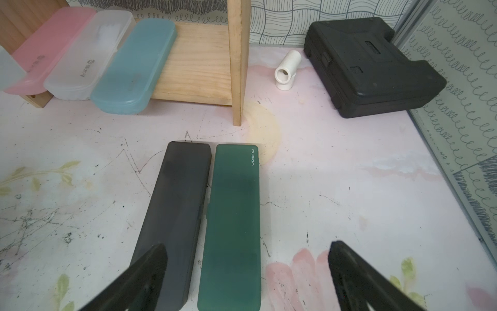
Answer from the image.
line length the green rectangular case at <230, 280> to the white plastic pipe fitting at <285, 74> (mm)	338
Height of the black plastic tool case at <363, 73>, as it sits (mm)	67
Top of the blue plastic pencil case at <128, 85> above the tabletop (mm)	86
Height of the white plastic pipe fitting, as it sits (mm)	58
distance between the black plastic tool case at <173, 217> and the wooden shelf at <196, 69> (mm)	229
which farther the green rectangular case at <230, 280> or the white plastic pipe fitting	white plastic pipe fitting
